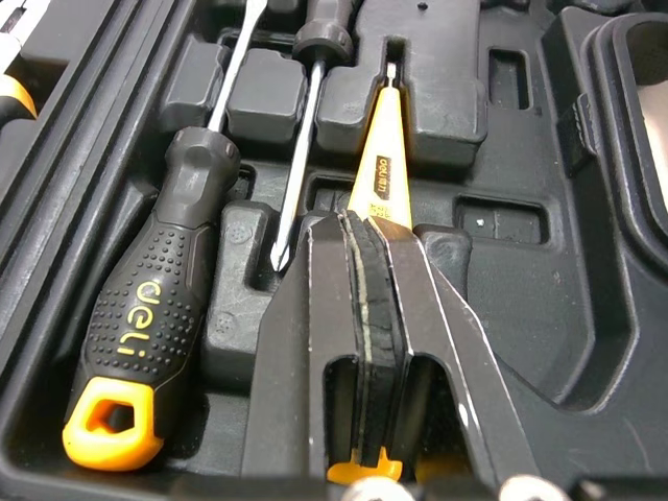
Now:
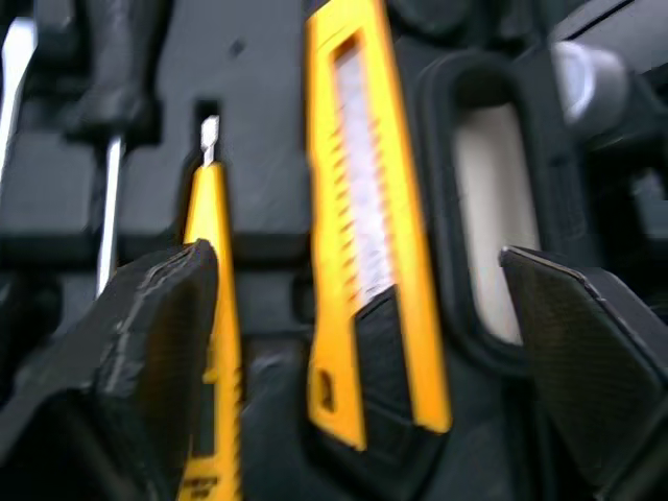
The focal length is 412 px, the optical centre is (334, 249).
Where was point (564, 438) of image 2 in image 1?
on the gripper
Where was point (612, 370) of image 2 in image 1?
on the gripper
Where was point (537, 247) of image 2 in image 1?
out of view
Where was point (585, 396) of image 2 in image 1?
on the gripper
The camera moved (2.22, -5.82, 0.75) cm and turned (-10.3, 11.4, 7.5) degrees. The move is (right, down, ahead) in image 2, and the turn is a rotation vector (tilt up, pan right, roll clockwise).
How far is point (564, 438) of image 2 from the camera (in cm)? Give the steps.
In image 1: it moves with the camera, so can't triangulate
Depth ≈ 7.7 cm
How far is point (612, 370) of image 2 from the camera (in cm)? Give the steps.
In image 1: it moves with the camera, so can't triangulate
Depth ≈ 6.4 cm
